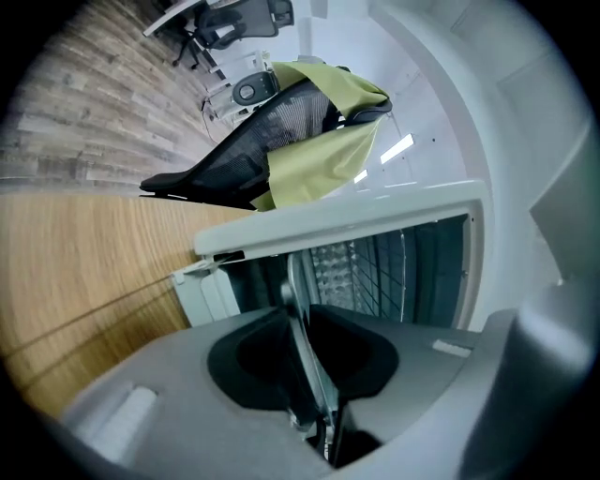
Looking at this photo, what's the depth of the spot at (197,142)?
(A) 103.0 centimeters
(B) 44.6 centimeters
(C) 67.8 centimeters
A
Camera-to-spot at (388,155) range?
(A) 62.3 centimeters
(B) 126.0 centimeters
(C) 254.5 centimeters
(D) 514.4 centimeters
C
How far away does the spot at (239,211) sit from the point where this was shot?
(A) 211.7 centimeters
(B) 21.6 centimeters
(C) 46.3 centimeters
(D) 99.0 centimeters
B
What depth does the camera see the spot at (192,209) at?
(A) 5.6 centimeters
(B) 25.7 centimeters
(C) 12.0 centimeters
C
How far from the camera would you say the spot at (198,140) is?
(A) 104.3 centimeters
(B) 179.8 centimeters
A
